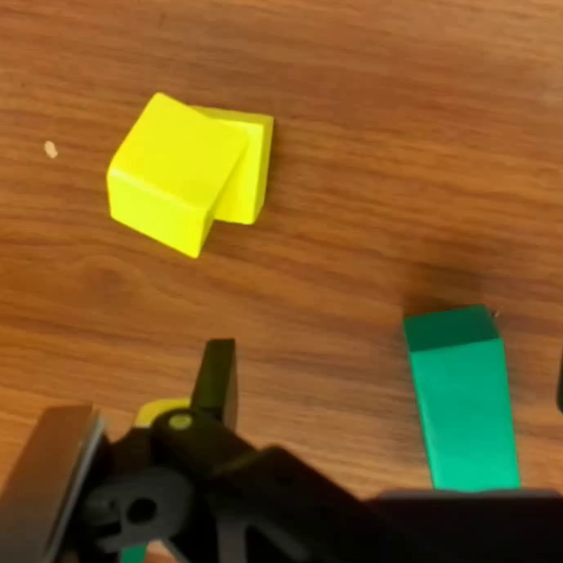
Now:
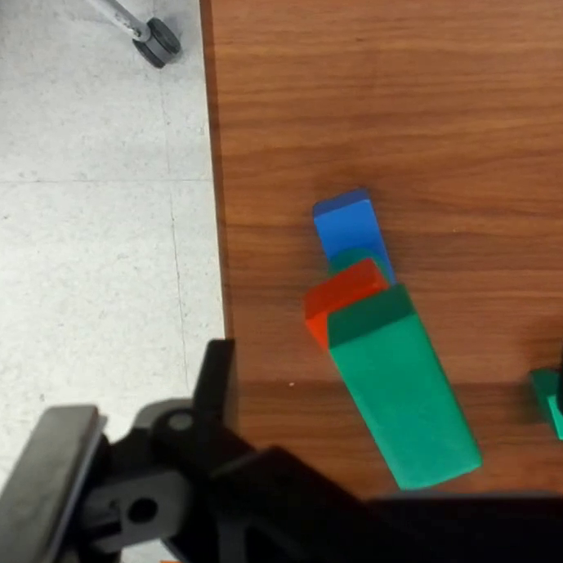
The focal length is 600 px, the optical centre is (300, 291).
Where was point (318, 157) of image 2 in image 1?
out of view
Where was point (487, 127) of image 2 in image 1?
out of view
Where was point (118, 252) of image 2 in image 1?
out of view
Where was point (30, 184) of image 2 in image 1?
out of view
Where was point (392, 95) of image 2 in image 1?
out of view
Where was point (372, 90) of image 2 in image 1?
out of view
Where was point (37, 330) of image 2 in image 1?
out of view
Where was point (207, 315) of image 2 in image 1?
hidden
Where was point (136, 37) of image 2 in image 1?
out of view
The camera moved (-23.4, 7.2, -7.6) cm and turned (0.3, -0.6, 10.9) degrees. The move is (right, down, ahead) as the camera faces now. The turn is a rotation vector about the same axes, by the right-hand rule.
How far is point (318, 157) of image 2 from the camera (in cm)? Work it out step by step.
Match in image 1: out of view, so can't triangulate
Depth by eye ≈ 30.2 cm
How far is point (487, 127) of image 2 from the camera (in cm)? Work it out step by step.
Match in image 1: out of view, so can't triangulate
Depth by eye ≈ 29.4 cm
